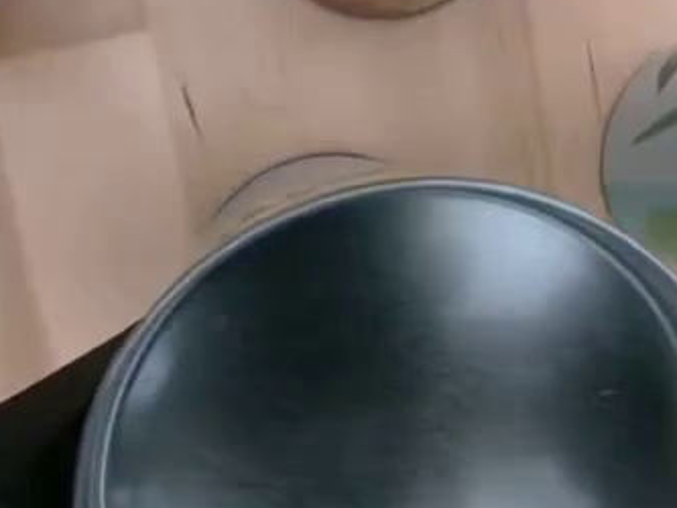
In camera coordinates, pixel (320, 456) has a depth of 3 inches.
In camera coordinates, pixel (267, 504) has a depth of 3 inches.
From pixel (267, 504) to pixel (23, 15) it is 5 inches.
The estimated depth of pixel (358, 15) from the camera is 6 inches.
